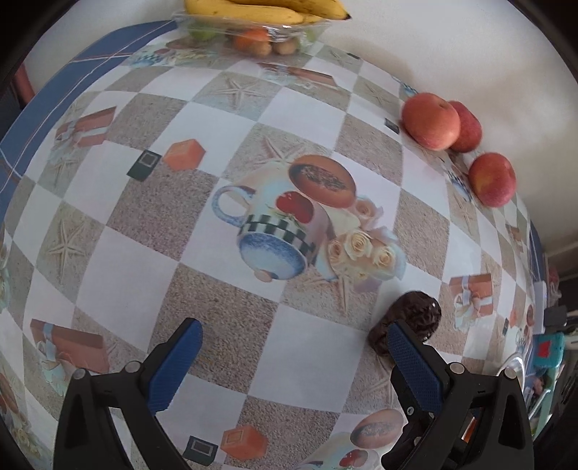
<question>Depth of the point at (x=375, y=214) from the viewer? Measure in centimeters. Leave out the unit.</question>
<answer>16.0</answer>
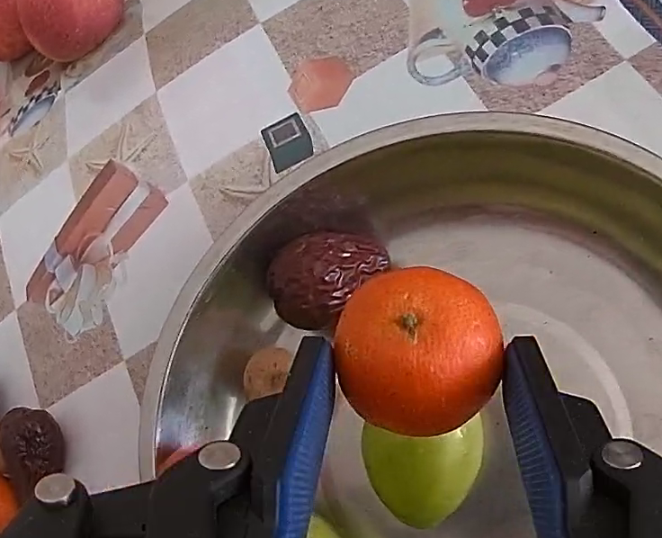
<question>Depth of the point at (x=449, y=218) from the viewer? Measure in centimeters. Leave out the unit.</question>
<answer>20.7</answer>
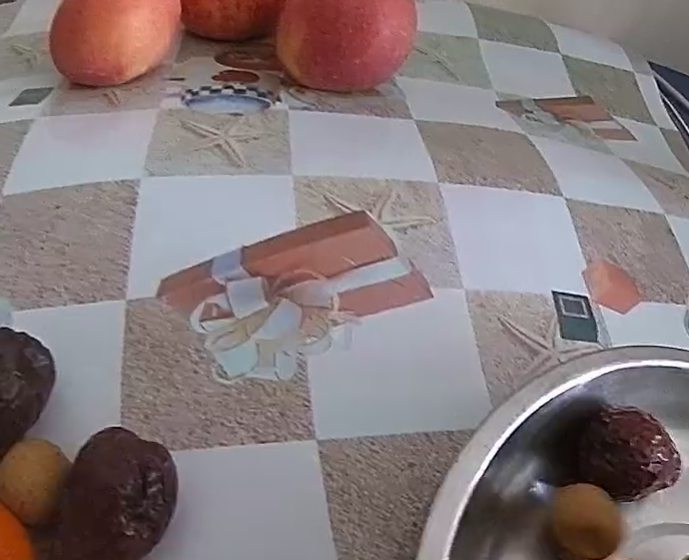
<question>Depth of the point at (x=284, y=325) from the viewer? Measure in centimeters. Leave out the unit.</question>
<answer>22.4</answer>
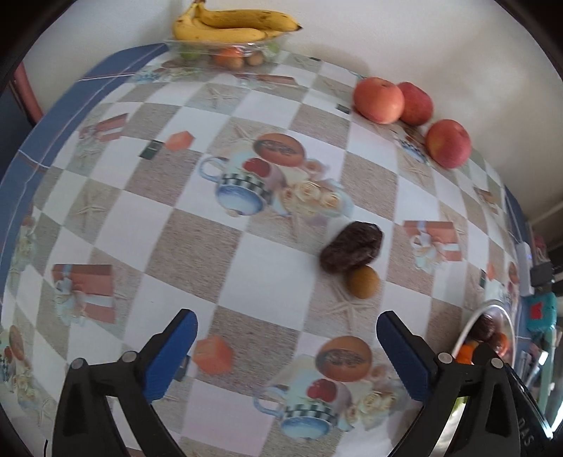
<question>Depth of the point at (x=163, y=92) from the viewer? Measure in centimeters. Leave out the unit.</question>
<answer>20.3</answer>
